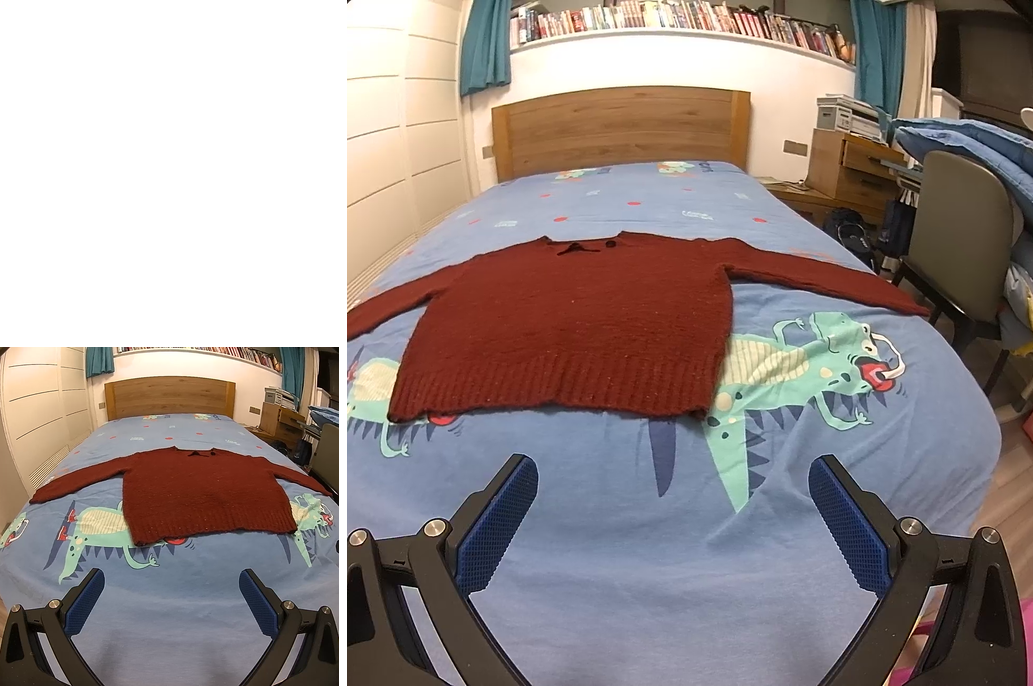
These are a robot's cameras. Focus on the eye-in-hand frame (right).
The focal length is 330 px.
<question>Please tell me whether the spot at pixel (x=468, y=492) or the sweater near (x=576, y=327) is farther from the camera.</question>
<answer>sweater near (x=576, y=327)</answer>
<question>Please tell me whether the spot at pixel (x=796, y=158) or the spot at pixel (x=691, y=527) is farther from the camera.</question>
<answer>spot at pixel (x=796, y=158)</answer>
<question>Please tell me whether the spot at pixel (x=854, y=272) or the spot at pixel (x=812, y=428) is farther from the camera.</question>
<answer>spot at pixel (x=854, y=272)</answer>
